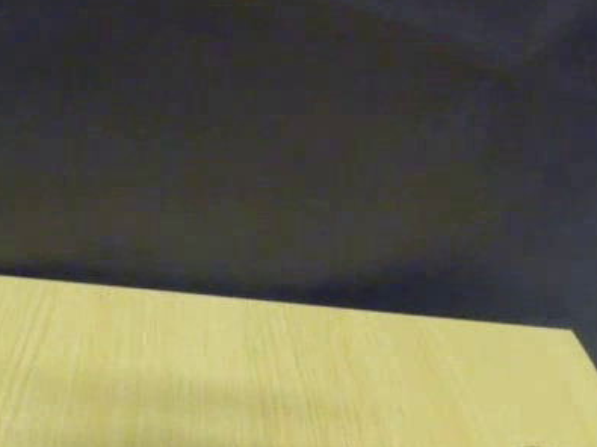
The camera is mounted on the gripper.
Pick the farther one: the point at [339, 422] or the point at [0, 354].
point at [339, 422]
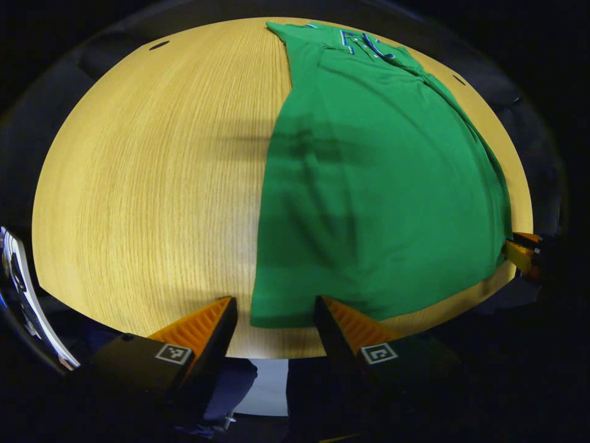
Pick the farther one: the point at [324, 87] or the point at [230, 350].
point at [324, 87]
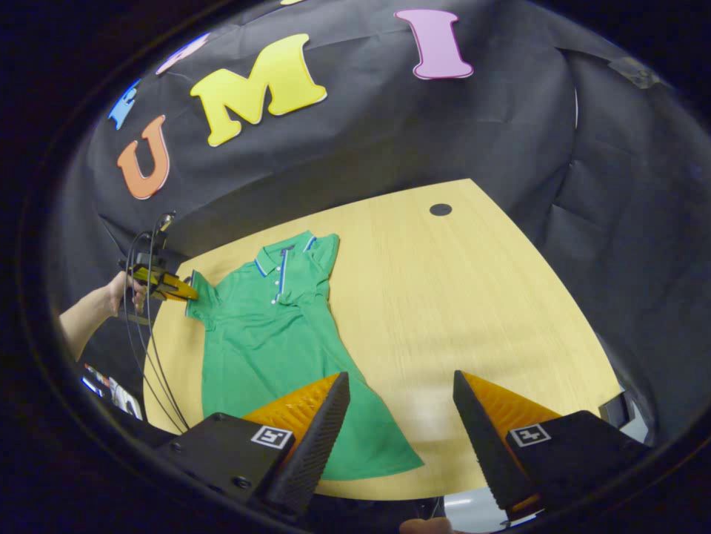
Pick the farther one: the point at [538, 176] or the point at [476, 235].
point at [538, 176]
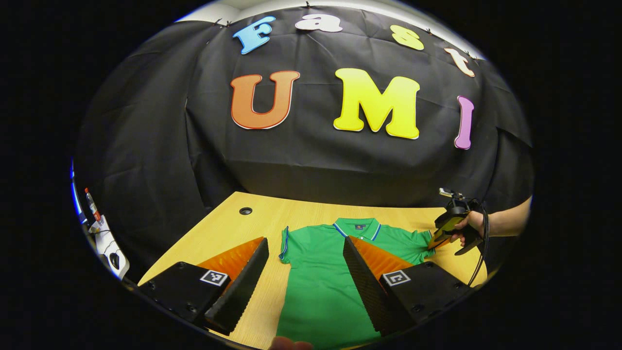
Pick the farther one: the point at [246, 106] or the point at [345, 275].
point at [246, 106]
